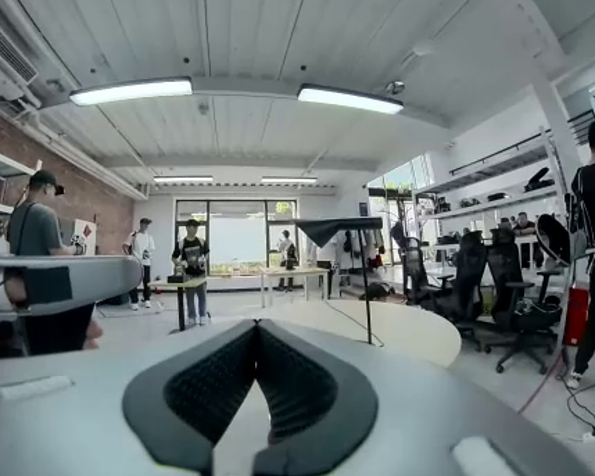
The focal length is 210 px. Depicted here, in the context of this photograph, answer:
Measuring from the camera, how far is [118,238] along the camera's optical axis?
325.1cm

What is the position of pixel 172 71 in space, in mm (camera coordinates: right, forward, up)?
(-1008, 1253, 1410)

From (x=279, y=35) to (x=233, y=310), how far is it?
3378 millimetres

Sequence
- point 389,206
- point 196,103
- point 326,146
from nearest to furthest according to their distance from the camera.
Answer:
point 196,103
point 326,146
point 389,206

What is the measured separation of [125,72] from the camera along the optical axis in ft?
3.576

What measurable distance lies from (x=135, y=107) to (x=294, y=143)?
213.1 cm

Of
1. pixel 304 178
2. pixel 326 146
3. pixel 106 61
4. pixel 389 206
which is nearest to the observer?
pixel 106 61

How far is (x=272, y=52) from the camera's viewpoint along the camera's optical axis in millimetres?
1284

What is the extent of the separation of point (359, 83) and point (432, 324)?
203.6 centimetres

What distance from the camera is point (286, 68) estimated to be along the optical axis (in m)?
1.478

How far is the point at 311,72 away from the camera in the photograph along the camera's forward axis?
155.5 cm

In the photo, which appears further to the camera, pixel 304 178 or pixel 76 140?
pixel 304 178

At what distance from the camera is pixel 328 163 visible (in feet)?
11.509

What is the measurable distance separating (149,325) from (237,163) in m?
2.672

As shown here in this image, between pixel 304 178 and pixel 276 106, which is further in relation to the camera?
pixel 304 178

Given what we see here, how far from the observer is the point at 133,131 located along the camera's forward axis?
76.52 inches

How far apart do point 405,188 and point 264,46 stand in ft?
16.043

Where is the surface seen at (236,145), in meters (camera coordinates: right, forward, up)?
(-0.853, 2.746, 1.341)

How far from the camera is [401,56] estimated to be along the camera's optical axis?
1.360m

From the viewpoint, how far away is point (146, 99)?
4.883 feet

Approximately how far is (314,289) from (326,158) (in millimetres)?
2654

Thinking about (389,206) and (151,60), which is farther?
(389,206)

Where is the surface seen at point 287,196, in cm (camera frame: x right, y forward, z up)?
(-19.2, 436.0, 87.5)
